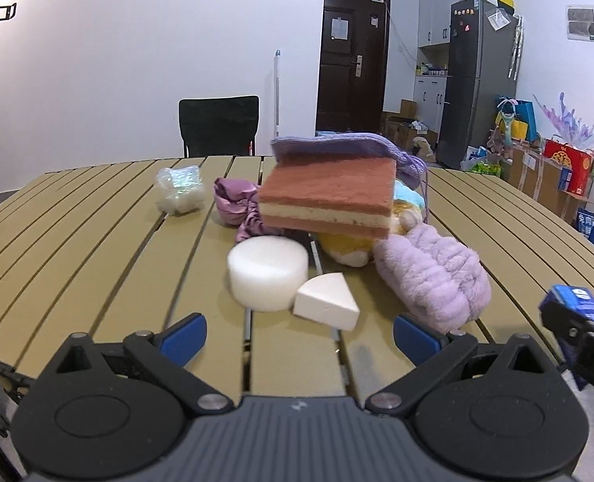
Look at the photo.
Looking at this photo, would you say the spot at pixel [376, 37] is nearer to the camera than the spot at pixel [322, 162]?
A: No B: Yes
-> A
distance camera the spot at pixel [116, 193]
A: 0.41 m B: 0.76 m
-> A
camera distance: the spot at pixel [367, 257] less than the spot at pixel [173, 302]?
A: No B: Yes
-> A
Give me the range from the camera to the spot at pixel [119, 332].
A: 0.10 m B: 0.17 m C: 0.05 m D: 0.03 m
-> B
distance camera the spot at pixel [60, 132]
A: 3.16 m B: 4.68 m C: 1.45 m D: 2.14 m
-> C
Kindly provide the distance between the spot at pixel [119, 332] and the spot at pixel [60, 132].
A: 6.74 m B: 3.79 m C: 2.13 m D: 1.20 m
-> C
